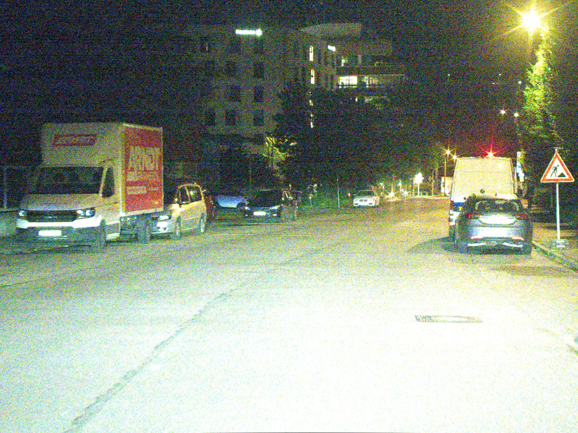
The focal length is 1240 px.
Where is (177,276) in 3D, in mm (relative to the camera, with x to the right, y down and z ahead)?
(-1937, 1045, 21608)

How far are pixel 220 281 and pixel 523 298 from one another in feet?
17.2

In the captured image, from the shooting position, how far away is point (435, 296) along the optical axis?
18.0 metres

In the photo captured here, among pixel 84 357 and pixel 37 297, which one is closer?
pixel 84 357

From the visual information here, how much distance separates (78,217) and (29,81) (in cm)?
1105

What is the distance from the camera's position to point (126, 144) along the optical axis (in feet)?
102

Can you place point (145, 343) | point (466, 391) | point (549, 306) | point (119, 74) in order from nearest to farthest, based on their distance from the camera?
1. point (466, 391)
2. point (145, 343)
3. point (549, 306)
4. point (119, 74)

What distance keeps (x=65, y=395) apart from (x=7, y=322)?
5348 mm

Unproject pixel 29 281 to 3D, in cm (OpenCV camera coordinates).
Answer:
(-433, 108, 2073)

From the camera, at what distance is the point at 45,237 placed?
96.1 ft

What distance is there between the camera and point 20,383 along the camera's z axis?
10.0 meters

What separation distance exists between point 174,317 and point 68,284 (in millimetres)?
5037

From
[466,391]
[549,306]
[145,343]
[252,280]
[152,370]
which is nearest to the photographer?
[466,391]

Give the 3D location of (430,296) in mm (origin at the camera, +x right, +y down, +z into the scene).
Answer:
(2078, 1161, 18105)

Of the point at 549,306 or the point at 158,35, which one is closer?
the point at 549,306

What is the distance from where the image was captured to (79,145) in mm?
30882

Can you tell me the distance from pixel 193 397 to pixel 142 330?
14.6 ft

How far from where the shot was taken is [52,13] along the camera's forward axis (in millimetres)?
40652

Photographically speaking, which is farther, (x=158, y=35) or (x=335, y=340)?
(x=158, y=35)

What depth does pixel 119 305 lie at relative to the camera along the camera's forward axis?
16.5m

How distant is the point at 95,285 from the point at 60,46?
75.5ft

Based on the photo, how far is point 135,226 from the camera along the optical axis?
33619 millimetres

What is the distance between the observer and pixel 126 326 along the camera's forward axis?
14.1 m
